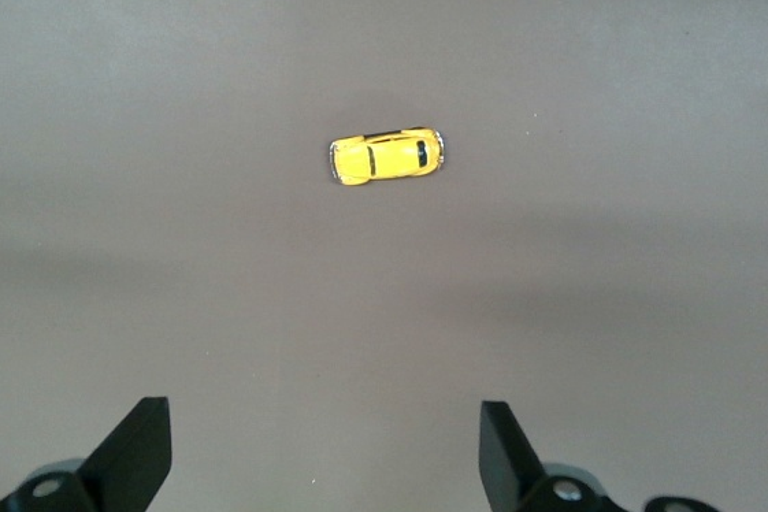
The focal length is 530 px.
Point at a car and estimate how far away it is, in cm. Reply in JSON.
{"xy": [388, 156], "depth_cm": 51.4}
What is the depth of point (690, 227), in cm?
56.0
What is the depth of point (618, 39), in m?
0.518
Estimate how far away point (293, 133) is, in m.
0.545
